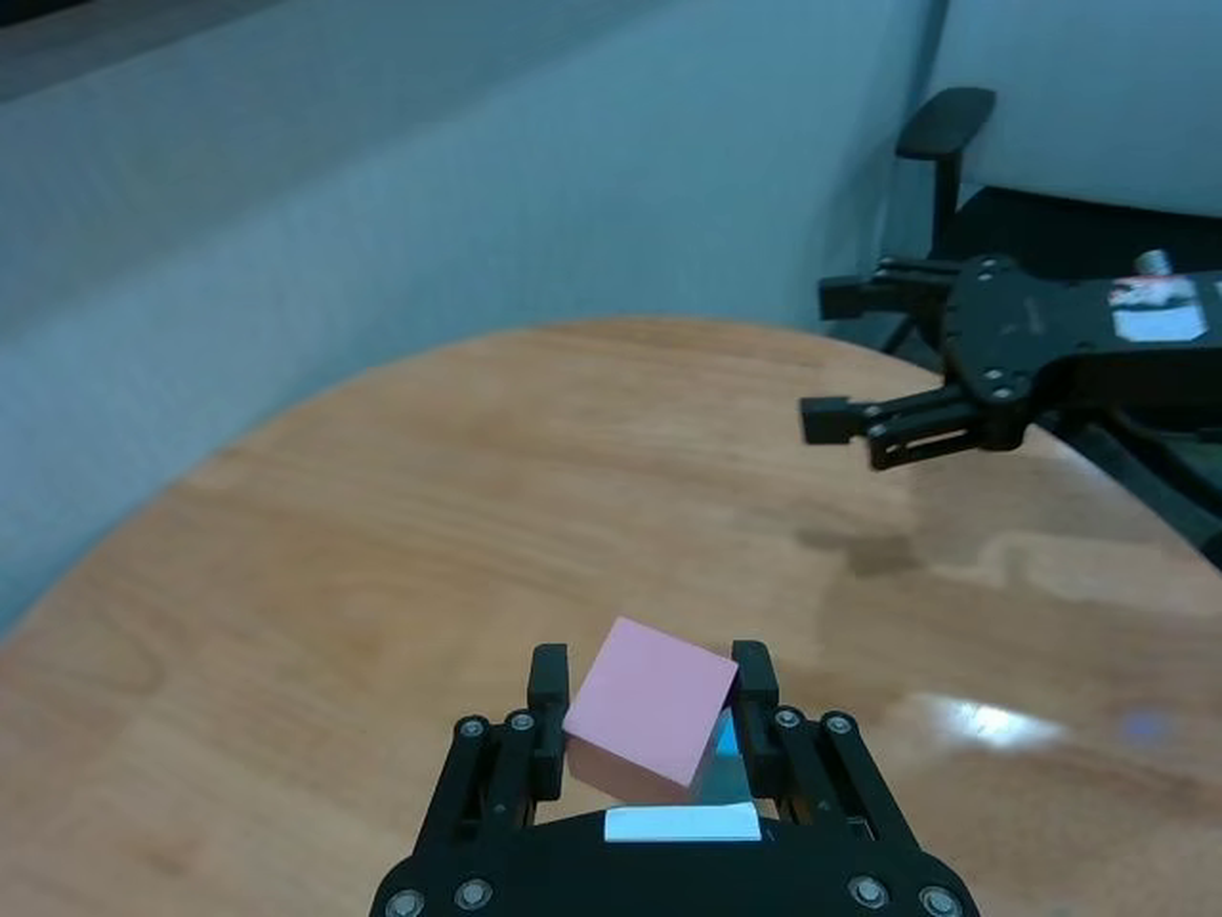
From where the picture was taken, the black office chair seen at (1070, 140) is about 110.0 cm away.
